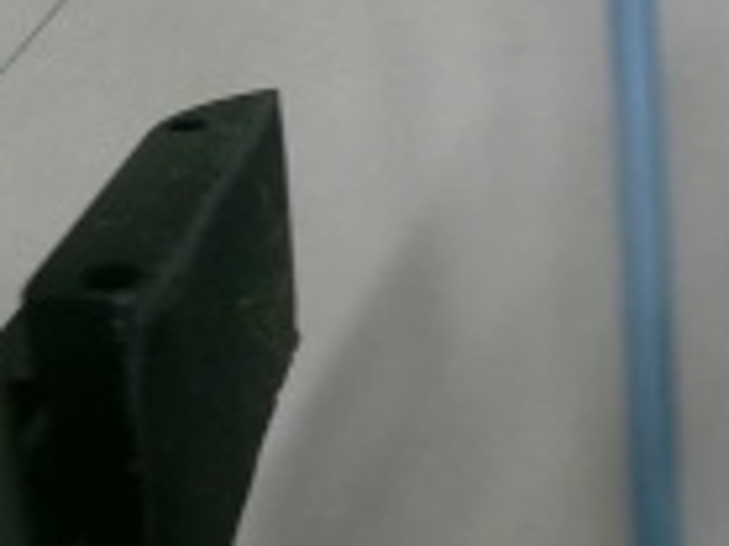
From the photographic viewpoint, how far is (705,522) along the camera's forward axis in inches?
4.77

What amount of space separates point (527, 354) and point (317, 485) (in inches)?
1.07

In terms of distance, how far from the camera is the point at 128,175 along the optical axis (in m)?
0.098

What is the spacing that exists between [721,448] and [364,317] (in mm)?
43

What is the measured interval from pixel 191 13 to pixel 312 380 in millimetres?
48

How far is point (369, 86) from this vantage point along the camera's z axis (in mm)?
138

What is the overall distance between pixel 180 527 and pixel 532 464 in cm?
4.8

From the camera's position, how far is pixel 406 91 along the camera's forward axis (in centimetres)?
13.7

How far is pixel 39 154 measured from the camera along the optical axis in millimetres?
138

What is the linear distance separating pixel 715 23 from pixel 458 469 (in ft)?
0.209

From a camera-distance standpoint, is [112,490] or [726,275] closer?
[112,490]

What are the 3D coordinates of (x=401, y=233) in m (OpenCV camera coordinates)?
(0.005, -0.005, 0.133)

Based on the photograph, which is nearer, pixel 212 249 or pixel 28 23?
pixel 212 249

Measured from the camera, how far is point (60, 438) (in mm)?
82

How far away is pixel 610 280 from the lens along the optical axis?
0.425 ft

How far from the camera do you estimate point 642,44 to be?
13.7 cm

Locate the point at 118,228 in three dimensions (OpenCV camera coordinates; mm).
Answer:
(-18, -3, 89)

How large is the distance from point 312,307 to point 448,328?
16mm

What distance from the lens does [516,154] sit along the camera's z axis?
0.441 ft

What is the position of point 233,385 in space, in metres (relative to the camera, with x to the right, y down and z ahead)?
(-0.010, 0.009, 0.098)
